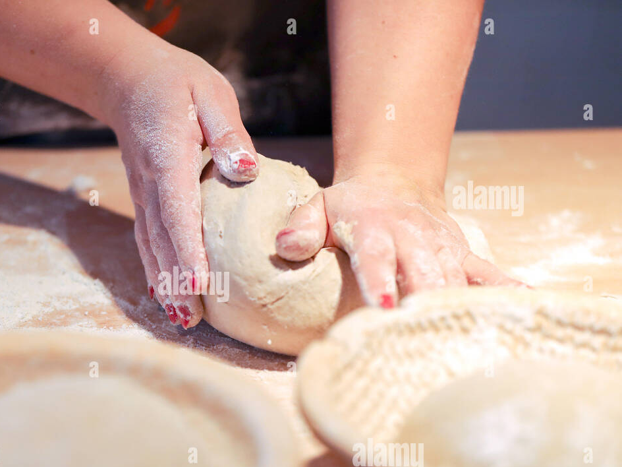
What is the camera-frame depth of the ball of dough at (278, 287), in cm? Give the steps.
Edges: (282, 160), (282, 354)
Actual size across the view ~ 11.1 cm
Size in the image = 354 - 160 = 194 px
Focal length ~ 1190 px
Distance = focal length * actual size / size in the image = 1190 * 11.1 / 194 = 68.1 cm
